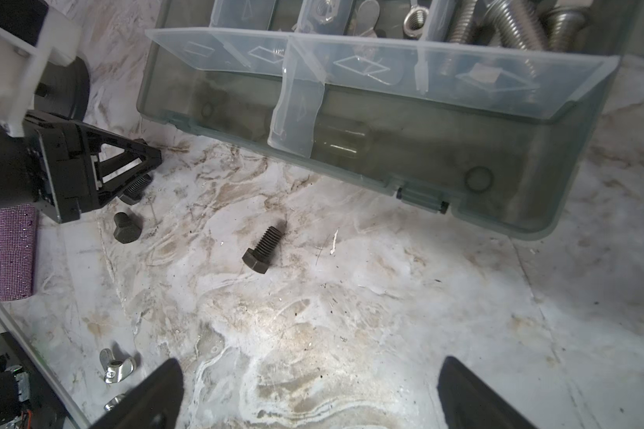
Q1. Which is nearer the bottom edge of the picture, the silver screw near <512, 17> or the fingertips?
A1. The fingertips.

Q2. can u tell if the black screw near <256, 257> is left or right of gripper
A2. left

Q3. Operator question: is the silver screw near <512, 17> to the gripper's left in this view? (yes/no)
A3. No.

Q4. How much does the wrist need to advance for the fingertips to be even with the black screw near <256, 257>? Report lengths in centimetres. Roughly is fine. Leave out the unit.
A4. 11

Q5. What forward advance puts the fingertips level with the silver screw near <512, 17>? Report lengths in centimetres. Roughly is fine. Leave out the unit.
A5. 10

